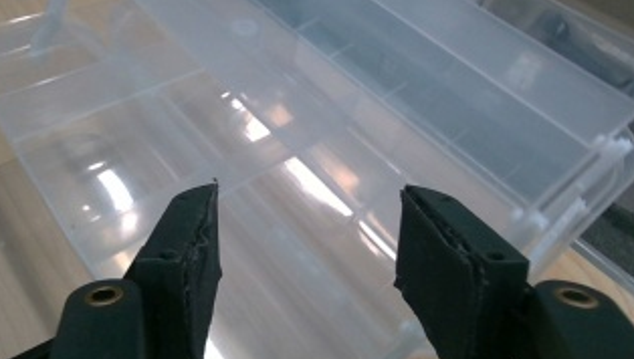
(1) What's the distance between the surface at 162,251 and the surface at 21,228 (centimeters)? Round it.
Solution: About 29 cm.
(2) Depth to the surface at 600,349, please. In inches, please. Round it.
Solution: Close to 2 in.
